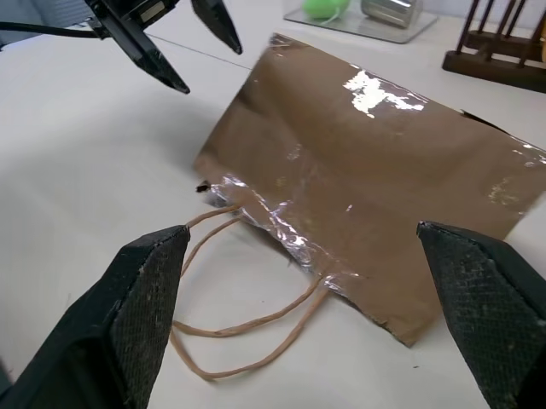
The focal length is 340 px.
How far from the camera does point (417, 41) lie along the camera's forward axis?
19.49 inches

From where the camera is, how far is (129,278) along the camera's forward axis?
67mm

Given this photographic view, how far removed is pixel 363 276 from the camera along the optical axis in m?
0.198

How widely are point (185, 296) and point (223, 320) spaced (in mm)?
29

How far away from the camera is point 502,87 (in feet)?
1.300

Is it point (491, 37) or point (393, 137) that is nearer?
point (393, 137)

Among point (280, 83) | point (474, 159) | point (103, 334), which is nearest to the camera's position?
point (103, 334)

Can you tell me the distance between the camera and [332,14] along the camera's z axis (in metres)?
0.570

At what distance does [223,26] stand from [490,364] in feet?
0.791

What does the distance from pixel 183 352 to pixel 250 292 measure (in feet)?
0.164

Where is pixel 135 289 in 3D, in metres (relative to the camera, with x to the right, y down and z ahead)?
(-0.026, 0.017, 0.066)

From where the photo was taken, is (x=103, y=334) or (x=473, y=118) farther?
(x=473, y=118)

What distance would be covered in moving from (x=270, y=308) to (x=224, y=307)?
27mm

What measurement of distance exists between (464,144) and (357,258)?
0.085m

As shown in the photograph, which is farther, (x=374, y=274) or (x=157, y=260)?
(x=374, y=274)

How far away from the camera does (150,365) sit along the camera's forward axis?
72 mm

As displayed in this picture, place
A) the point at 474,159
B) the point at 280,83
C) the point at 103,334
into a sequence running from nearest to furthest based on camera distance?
1. the point at 103,334
2. the point at 474,159
3. the point at 280,83

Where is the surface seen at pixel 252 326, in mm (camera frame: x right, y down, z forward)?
(-9, 70, 192)

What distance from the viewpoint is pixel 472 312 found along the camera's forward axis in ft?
0.246

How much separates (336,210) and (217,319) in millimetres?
97

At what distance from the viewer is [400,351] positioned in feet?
0.580

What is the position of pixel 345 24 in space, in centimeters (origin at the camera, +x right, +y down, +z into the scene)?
(12.5, -29.1, 54.1)

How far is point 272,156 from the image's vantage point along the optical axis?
9.30 inches
